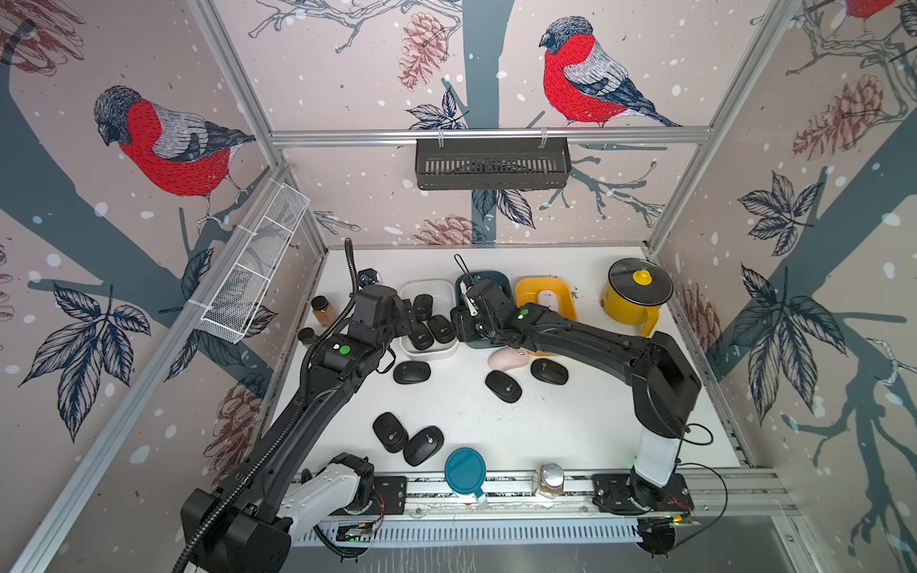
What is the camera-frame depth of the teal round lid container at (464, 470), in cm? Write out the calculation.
Actual size: about 8.7 cm
Opposite edges: (443, 465), (485, 474)
Size in pixels = sqrt((485 - 443)^2 + (474 - 465)^2) = 43 px
Focal length: about 350 px
Distance = focal length * actual size / size in pixels = 350 * 8.7 / 43 = 70.8 cm
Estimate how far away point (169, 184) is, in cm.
66.8
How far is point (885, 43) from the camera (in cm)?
52.9
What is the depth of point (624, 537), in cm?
70.2
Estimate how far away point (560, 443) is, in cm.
83.1
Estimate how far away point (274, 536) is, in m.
0.402
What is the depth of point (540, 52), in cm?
82.8
